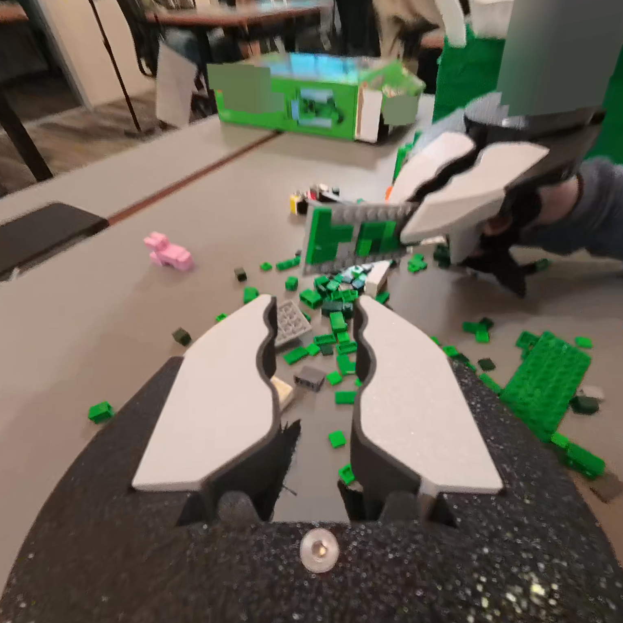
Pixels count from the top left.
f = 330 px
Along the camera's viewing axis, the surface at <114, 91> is 3544 mm out.
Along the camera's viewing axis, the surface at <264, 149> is 526 mm out.
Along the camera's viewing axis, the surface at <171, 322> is 259 mm out.
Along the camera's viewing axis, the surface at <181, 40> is 2341 mm out.
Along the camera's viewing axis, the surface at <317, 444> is 187 mm out.
